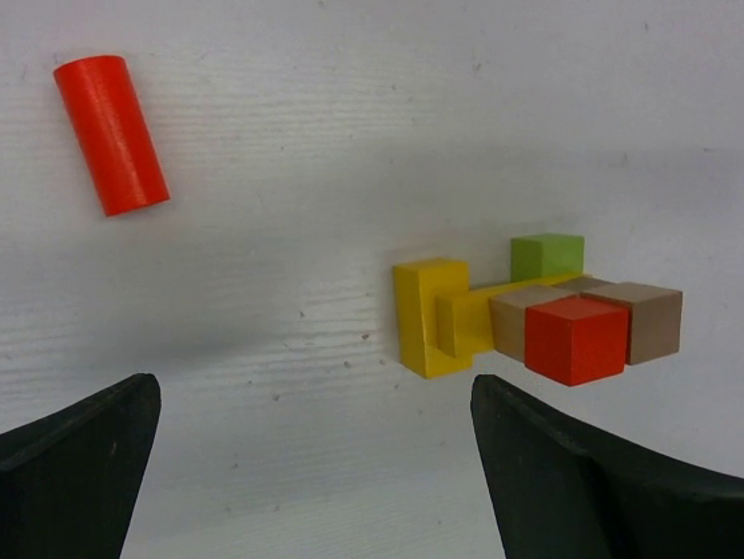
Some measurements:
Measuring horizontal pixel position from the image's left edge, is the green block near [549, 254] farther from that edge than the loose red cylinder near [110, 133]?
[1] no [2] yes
[2]
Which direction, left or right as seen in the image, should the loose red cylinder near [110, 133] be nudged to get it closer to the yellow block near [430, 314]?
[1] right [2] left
[1]
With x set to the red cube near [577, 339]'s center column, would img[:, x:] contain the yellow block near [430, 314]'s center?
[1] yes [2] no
[2]
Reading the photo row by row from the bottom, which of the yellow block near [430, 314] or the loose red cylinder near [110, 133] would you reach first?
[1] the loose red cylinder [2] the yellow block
[2]
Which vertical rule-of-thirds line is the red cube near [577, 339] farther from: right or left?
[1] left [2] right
[1]
